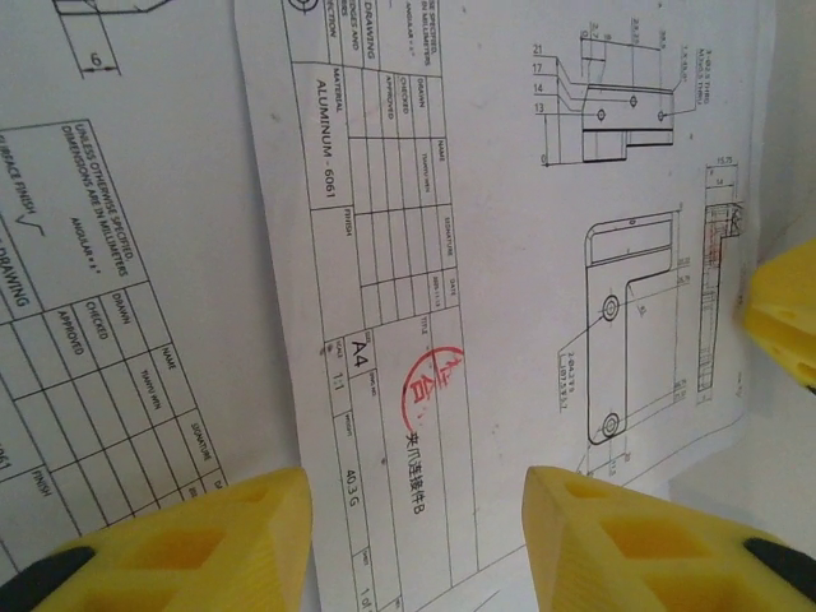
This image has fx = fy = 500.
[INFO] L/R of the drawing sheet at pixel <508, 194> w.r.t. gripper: Right.
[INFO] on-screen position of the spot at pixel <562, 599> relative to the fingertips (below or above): Below.
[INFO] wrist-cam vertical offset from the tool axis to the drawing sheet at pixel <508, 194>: Up: 41 mm.
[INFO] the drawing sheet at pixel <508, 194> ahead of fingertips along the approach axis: 65 mm.
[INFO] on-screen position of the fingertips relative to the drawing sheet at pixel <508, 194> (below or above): Below.
